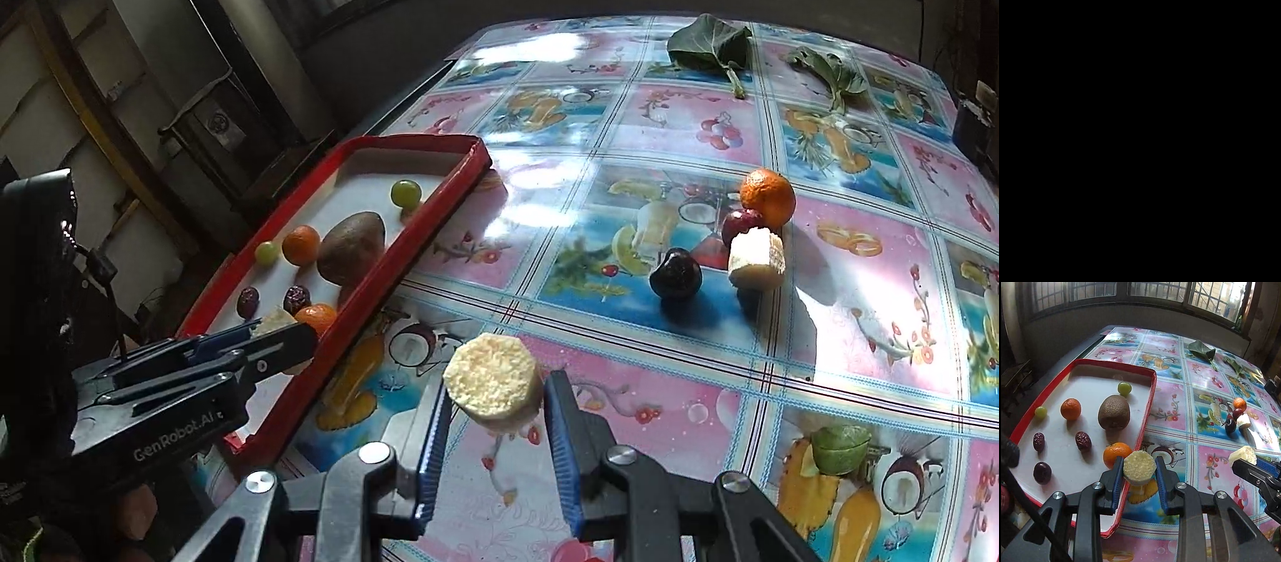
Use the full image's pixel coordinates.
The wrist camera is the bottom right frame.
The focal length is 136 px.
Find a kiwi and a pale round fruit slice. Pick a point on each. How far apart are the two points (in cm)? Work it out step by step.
Kiwi: at (1114, 413), depth ≈ 17.7 cm
Pale round fruit slice: at (1139, 467), depth ≈ 11.0 cm
Gap in the image plane ≈ 6.1 cm
Depth gap = 17.7 − 11.0 = 6.7 cm
Total distance = √(gap in the image plane² + depth gap²) = √(6.1² + 6.7²) = 9.1 cm
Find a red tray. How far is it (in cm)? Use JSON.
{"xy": [1148, 406], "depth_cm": 20.3}
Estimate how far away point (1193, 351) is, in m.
0.416
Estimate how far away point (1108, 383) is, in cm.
27.0
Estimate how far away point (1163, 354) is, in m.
0.382
